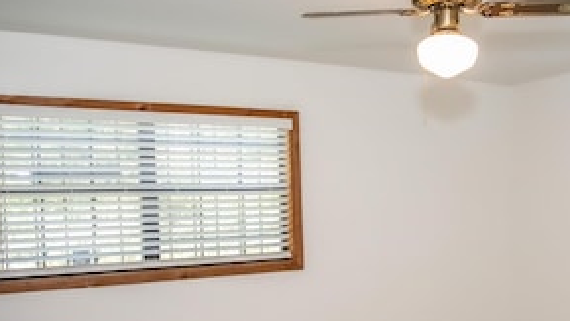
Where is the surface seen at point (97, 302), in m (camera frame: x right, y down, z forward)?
(-0.98, 0.78, 3.54)

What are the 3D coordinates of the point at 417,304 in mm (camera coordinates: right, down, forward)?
(944, 1026, 4249)

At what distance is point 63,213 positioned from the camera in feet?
11.6

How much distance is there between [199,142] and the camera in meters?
3.80

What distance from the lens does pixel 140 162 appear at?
368cm

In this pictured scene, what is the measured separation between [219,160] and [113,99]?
0.64m

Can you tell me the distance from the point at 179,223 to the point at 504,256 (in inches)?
97.2

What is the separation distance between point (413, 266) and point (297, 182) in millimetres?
1063

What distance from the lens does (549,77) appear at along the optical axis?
4.29 metres

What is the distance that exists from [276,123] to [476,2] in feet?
6.63

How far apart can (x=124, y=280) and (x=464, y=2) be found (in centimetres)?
241

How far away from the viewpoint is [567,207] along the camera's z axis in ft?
13.5

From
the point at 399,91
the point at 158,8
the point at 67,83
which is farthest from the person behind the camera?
the point at 399,91

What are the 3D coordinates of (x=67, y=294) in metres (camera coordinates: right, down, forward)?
(-1.11, 0.72, 3.49)

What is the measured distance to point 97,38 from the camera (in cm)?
362

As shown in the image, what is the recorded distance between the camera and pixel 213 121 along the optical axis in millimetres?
3829

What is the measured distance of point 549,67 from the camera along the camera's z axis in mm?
3975

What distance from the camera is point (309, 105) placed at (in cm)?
406

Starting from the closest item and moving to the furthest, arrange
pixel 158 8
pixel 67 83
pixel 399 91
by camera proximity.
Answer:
1. pixel 158 8
2. pixel 67 83
3. pixel 399 91

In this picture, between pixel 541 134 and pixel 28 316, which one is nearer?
pixel 28 316

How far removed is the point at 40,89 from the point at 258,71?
1.16 m

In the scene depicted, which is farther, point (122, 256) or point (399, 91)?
point (399, 91)
